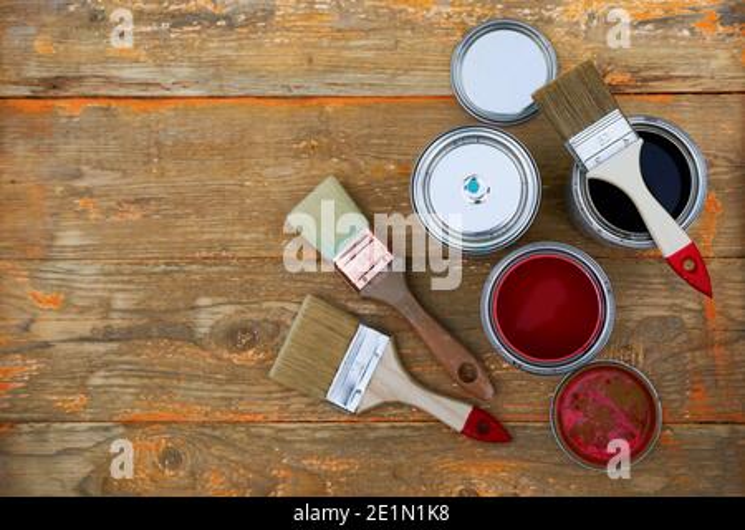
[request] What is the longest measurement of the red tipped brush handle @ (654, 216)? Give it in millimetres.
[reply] 133 mm.
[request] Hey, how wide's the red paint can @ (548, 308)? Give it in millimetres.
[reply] 108 mm.
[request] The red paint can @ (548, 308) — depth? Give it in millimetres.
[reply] 1012 mm.
